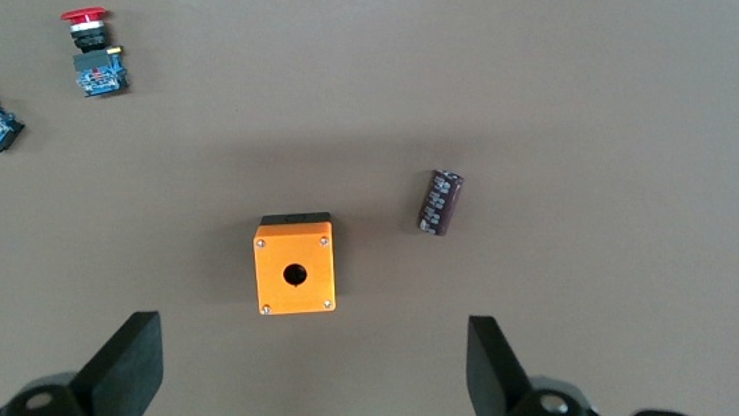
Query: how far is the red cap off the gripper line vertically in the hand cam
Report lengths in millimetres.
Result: Up by 134 millimetres
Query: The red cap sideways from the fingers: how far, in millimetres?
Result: Left by 231 millimetres
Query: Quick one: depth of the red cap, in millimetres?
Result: ~468 millimetres
